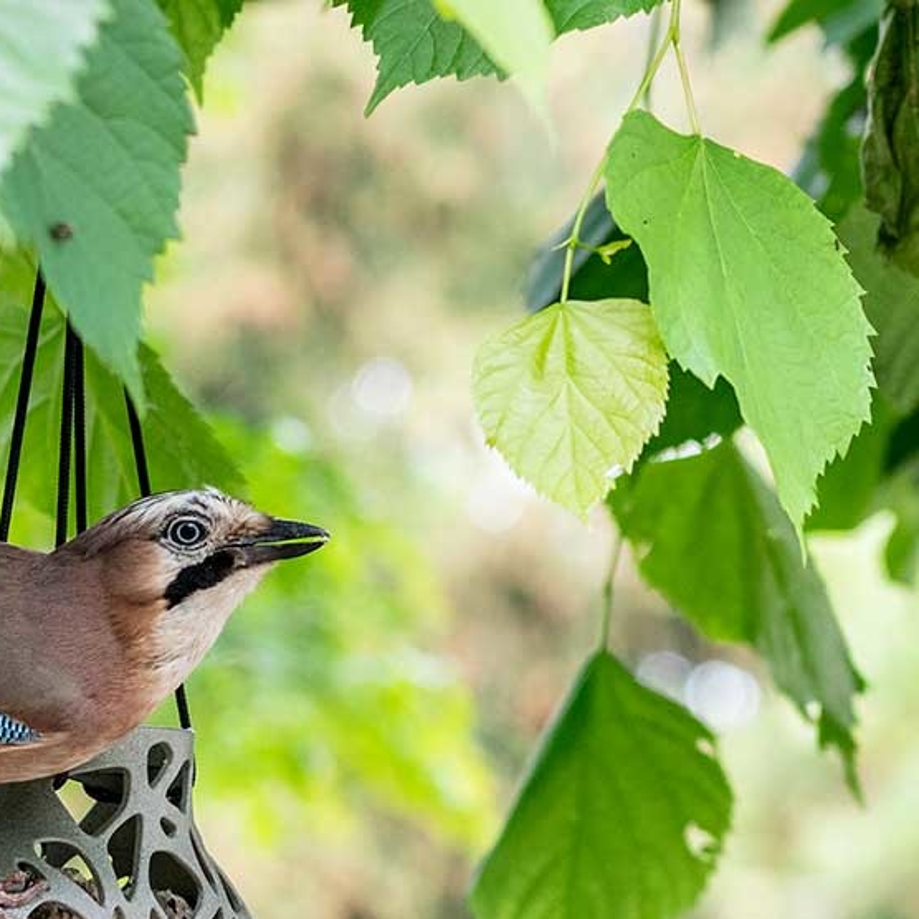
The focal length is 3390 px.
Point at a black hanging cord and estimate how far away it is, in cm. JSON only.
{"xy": [68, 438], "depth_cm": 141.7}
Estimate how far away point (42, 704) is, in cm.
128.3
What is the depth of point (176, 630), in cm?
130.8
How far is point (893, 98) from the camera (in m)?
1.195
